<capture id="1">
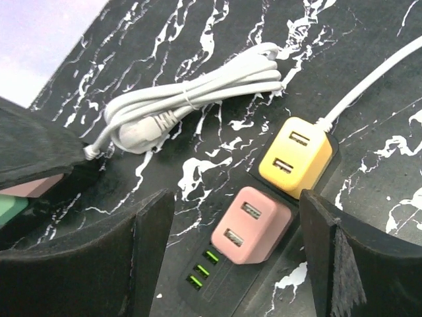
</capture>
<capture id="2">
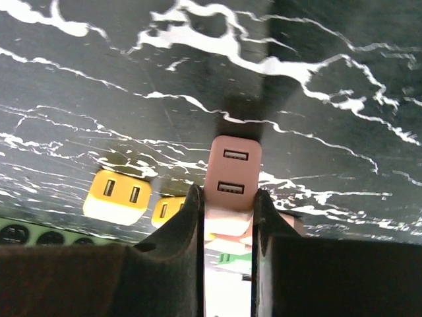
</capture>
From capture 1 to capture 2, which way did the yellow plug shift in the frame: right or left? left
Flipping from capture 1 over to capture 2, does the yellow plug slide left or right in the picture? left
